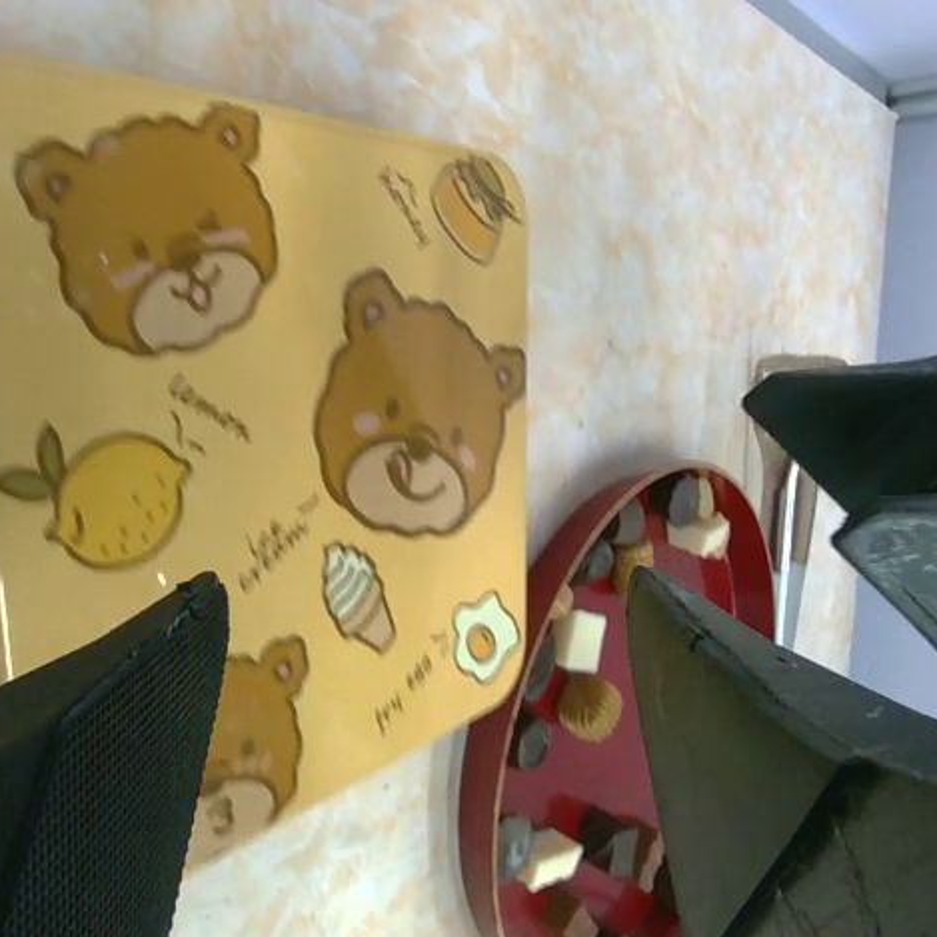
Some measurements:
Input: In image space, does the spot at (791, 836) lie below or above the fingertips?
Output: below
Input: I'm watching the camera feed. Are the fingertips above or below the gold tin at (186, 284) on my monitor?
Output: below
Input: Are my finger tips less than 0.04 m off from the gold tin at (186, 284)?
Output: no
